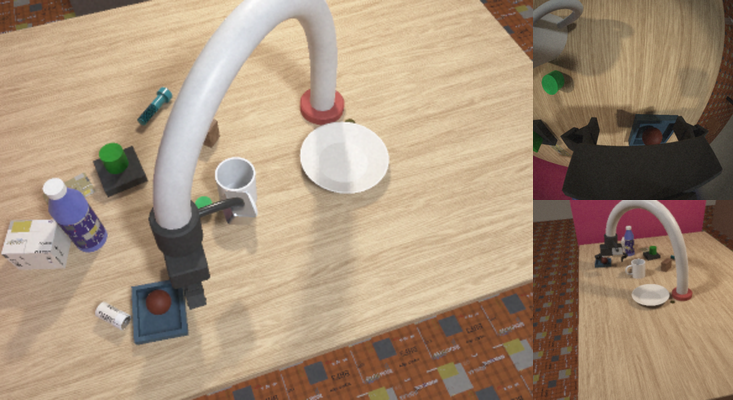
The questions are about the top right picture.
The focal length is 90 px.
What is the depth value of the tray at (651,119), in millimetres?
155 mm from the camera.
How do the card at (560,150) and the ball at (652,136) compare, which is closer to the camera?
The ball.
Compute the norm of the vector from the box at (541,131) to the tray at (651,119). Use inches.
It comes to 9.6 in.
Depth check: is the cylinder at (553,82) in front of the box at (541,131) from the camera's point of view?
yes
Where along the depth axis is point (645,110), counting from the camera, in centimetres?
16.1 cm, roughly.
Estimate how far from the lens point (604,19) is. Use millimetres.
Looks like 79 mm.
